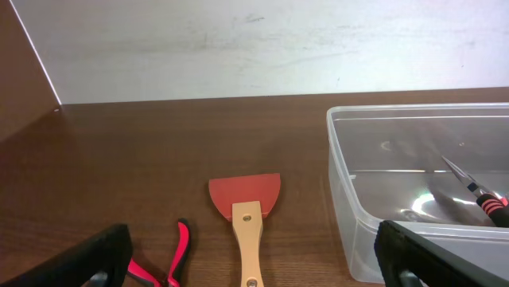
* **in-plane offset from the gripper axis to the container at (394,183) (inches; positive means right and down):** [7.4, 5.0]
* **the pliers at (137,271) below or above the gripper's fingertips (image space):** below
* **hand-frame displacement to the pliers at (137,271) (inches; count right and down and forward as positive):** [-4.6, 6.0, 4.0]
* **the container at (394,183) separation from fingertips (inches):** 12.3
